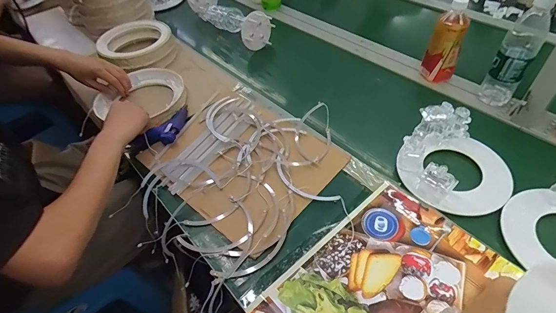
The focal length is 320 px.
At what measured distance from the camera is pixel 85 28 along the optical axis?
1.100m

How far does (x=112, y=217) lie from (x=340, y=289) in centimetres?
47.8

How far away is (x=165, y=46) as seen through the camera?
906mm

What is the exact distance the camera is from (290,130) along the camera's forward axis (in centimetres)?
68.5

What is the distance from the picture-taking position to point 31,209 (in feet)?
1.531

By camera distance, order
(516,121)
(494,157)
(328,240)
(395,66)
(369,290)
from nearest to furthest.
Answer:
(369,290), (328,240), (494,157), (516,121), (395,66)

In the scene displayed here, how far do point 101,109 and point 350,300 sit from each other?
757 millimetres

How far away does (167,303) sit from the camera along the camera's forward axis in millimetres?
1102

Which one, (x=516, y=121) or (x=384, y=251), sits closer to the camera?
(x=384, y=251)

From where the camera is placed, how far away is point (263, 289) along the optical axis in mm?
477

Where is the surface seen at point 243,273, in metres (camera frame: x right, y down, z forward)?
(-0.053, 0.180, 0.490)

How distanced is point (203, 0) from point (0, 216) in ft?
3.107

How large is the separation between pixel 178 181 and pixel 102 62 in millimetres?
444

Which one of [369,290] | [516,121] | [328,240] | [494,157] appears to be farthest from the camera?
[516,121]

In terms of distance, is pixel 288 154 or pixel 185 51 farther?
pixel 185 51

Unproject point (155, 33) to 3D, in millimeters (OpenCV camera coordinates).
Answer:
(-379, -380, 986)

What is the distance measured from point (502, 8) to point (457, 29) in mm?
443

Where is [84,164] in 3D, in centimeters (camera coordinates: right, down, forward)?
(-32.0, 1.2, 52.5)

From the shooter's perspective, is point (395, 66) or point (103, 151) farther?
point (395, 66)

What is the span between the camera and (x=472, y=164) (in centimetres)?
60.1

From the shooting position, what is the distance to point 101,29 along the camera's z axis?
3.335ft

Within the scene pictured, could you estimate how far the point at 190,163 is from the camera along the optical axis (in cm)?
63.8

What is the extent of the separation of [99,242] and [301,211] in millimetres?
447
